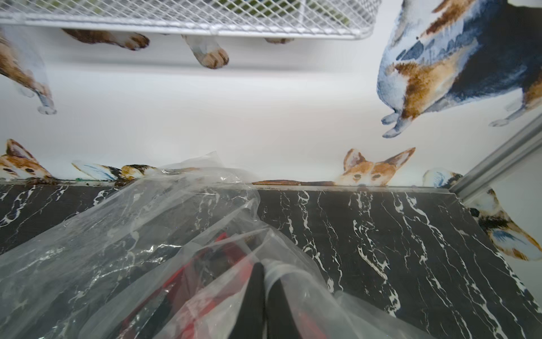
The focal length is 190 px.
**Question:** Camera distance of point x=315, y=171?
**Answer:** roughly 441 millimeters

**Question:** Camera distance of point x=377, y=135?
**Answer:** roughly 368 millimeters

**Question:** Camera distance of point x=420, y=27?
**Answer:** roughly 244 millimeters

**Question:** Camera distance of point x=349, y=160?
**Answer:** roughly 415 millimeters

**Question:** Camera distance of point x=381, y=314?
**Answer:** roughly 298 millimeters

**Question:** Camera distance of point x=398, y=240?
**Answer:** roughly 373 millimeters

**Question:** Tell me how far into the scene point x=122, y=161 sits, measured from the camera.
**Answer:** roughly 414 millimeters

